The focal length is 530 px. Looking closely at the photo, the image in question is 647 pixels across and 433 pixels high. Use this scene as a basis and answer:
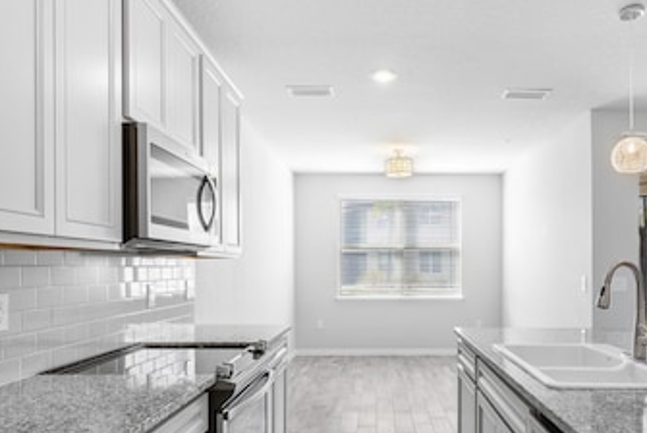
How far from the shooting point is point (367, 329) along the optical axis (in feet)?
23.8

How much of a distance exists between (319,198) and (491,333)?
4.97 metres

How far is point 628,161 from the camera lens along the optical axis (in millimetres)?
3158

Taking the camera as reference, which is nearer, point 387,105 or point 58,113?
point 58,113

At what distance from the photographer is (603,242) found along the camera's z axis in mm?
4203

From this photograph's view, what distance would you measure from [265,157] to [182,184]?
3.47 meters

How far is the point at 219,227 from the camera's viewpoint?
299 centimetres

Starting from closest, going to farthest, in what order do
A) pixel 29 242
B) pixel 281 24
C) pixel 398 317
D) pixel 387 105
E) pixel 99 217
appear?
pixel 29 242 → pixel 99 217 → pixel 281 24 → pixel 387 105 → pixel 398 317

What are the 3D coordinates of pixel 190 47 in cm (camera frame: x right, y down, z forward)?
(-60, -78, 270)

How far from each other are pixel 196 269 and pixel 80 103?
6.57 feet

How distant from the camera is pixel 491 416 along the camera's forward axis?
78.1 inches

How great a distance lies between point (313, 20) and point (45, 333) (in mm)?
1942

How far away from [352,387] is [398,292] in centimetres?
221

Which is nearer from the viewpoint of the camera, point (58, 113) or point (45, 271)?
point (58, 113)

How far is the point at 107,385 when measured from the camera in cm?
169

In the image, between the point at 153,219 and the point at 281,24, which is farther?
the point at 281,24

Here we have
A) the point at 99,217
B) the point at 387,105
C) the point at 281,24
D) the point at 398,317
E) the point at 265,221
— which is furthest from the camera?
the point at 398,317

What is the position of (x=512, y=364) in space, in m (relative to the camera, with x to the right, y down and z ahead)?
(0.66, 0.52, 1.76)

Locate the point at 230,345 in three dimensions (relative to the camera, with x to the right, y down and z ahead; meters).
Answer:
(-0.42, 0.61, 2.52)

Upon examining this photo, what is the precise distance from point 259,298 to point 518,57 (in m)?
3.25

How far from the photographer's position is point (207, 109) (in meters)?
2.90

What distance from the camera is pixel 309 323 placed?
7327mm

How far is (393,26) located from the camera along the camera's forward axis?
2928mm
